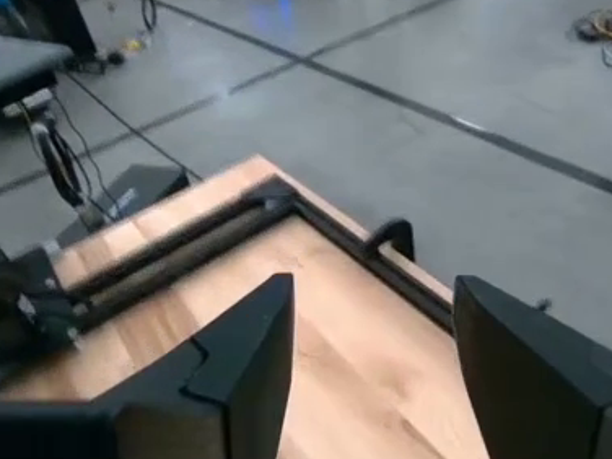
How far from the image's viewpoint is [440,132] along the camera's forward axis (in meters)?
2.486

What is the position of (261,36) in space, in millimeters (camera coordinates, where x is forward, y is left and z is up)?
(3914, 333, 1452)

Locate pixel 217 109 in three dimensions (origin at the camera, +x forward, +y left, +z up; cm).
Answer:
(309.6, 51.8, 70.6)

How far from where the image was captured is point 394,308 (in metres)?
0.575

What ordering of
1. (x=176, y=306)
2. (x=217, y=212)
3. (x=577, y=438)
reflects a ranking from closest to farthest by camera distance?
(x=577, y=438), (x=176, y=306), (x=217, y=212)

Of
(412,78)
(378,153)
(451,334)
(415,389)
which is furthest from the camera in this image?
(412,78)

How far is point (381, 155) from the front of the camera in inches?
95.23

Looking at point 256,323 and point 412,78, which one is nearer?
point 256,323

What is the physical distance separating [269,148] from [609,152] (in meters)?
1.539

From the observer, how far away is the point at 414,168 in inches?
90.30

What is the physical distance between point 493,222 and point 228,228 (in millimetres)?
1461

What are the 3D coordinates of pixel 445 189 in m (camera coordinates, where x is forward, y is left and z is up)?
(2.141, -0.573, 0.165)

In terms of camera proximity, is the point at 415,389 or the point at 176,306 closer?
the point at 415,389

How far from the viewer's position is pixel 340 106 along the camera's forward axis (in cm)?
286.9

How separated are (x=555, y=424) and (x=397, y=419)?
44.0cm

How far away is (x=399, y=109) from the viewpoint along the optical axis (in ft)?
8.932

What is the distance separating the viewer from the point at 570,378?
0.064 meters

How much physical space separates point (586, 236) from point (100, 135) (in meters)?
2.556

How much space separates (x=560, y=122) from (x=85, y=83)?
3098 mm

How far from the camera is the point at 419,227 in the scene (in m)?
1.988

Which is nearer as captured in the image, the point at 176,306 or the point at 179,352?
the point at 179,352

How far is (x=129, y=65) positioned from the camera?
12.765 feet

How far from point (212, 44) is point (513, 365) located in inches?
165.18
